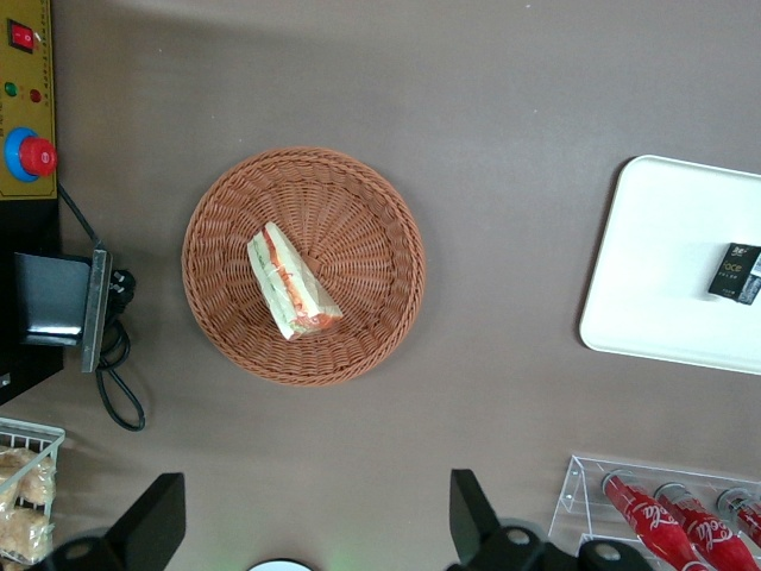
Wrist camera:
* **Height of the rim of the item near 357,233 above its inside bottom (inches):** 1.6
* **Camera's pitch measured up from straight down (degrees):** 11
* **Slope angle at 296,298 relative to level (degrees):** 40
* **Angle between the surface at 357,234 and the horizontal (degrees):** 1
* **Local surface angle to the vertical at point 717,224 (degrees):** 90
